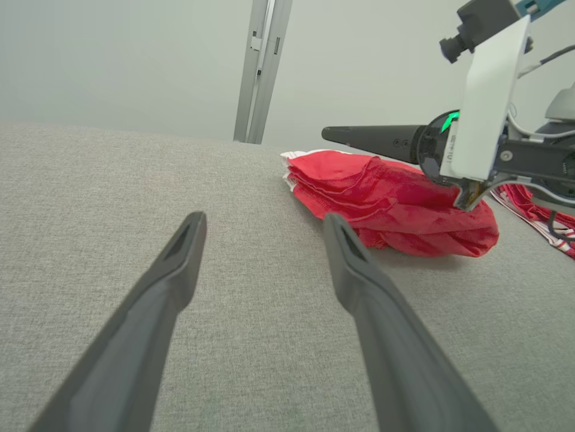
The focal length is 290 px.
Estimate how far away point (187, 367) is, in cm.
17.6
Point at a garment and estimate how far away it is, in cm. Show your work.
Position in the image: (387, 204)
Edge pixels: (292, 187), (496, 224)
Size in the image = √((496 − 292)² + (224 − 187)²) = 207 px
Physical size ≈ 19.8 cm
Depth = focal length × physical size ÷ size in the image = 290 × 19.8 ÷ 207 = 27.7 cm
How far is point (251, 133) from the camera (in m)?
0.79
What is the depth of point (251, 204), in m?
0.31
